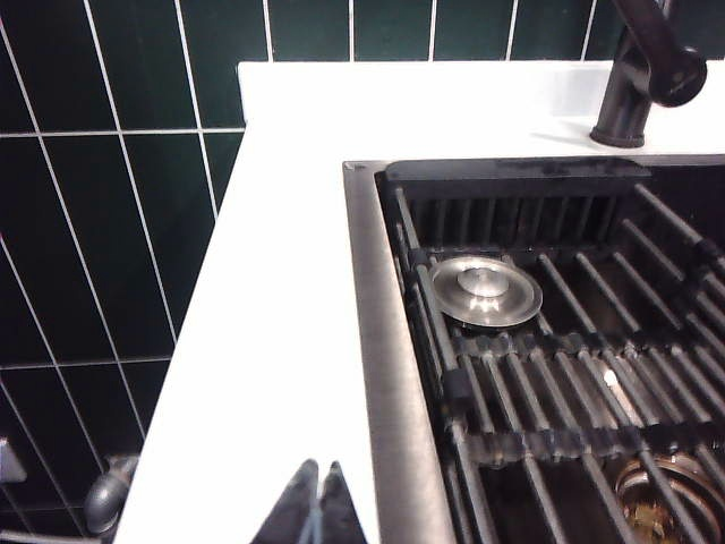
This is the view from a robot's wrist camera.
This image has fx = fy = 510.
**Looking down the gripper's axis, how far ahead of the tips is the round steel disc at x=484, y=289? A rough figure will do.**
Counting only the direction the gripper points, the round steel disc at x=484, y=289 is ahead of the jaw tips by 10 inches.

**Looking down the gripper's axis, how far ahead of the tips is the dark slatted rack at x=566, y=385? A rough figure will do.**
Counting only the direction the gripper points, the dark slatted rack at x=566, y=385 is ahead of the jaw tips by 7 inches.

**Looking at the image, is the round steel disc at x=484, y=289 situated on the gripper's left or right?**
Measured against the claw, the round steel disc at x=484, y=289 lies right.

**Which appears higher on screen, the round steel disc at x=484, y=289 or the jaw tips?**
In the photo, the round steel disc at x=484, y=289 appears higher than the jaw tips.

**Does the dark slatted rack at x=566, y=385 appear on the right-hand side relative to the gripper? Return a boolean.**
True

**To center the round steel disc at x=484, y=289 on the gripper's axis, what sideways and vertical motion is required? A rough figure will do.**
The sideways and vertical offset from the gripper's axis to the round steel disc at x=484, y=289 is 3 inches right and 4 inches down.

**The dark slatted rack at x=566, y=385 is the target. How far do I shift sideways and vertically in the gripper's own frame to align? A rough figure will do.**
The in-plane displacement from the gripper axis to the dark slatted rack at x=566, y=385 amounts to 5 inches right and 6 inches down.

